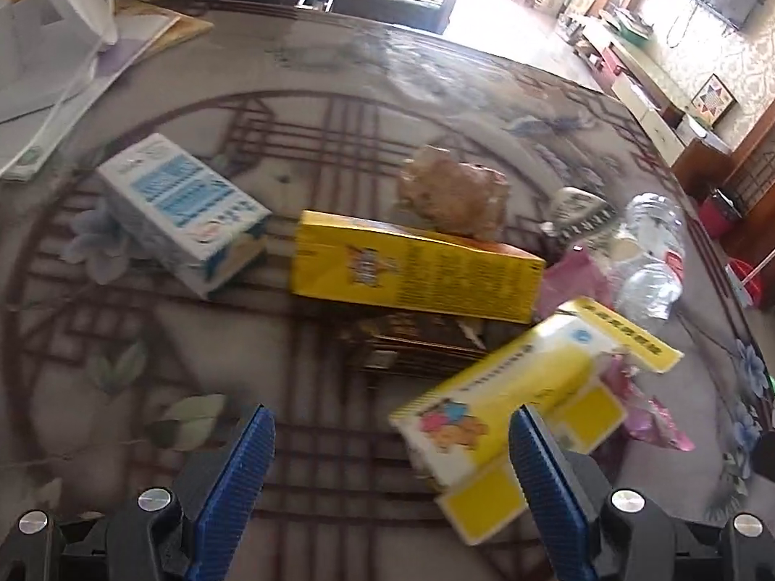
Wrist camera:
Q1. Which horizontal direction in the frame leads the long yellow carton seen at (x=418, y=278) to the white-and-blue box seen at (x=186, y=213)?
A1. left

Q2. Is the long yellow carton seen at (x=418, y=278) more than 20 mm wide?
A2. Yes

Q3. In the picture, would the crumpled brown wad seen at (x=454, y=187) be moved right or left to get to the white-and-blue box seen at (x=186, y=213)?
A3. left

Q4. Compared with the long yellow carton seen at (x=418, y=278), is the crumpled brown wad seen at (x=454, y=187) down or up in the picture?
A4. up

